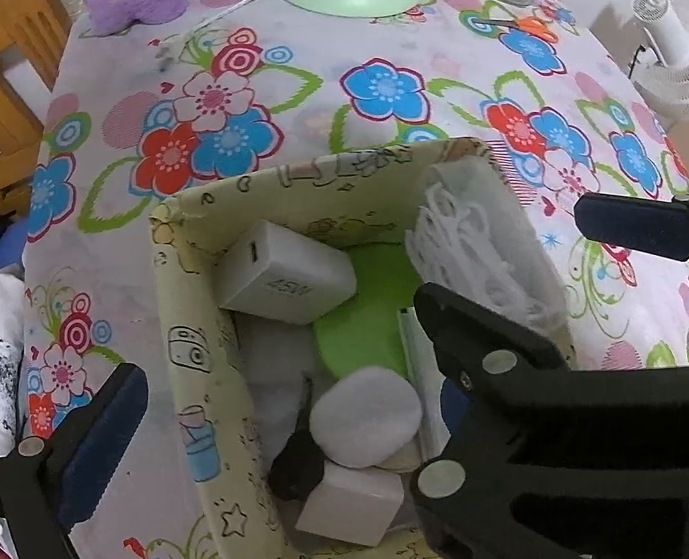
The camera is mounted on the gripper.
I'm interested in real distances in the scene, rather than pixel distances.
The direct distance between the point at column 536, row 1 and the point at column 485, row 212 works out to 0.504 m.
The camera is separated from the point at column 214, row 382 by 0.138 m.
Comparing the point at column 447, row 222 with the point at column 536, row 1, the object at greater depth is the point at column 536, row 1.
As the crow flies, the point at column 214, row 382 to the point at column 447, row 222 is 0.119 m.
